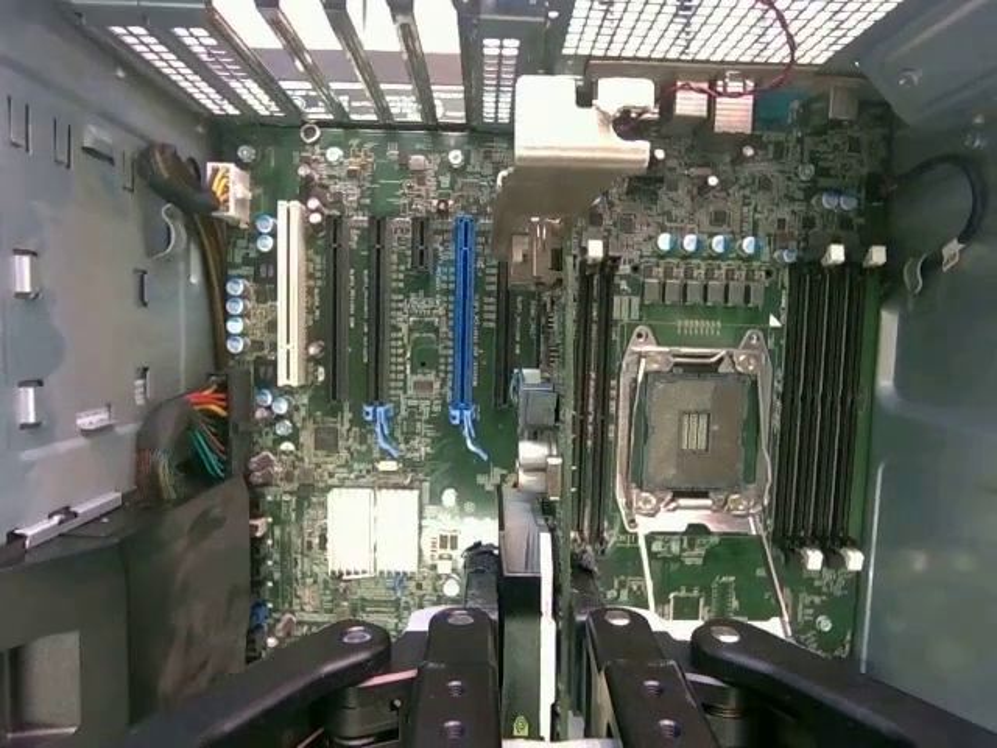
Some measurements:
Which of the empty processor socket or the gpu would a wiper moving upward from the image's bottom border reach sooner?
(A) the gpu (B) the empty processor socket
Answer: (A) the gpu
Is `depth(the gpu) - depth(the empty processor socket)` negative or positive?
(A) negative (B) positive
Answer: (A) negative
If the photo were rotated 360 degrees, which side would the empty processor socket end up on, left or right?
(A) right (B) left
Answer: (A) right
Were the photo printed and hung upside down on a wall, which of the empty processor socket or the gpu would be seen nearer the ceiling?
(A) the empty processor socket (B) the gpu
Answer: (B) the gpu
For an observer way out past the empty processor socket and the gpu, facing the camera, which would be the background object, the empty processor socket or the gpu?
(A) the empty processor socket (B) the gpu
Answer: (B) the gpu
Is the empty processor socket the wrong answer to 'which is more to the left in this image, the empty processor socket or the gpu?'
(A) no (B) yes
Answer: (B) yes
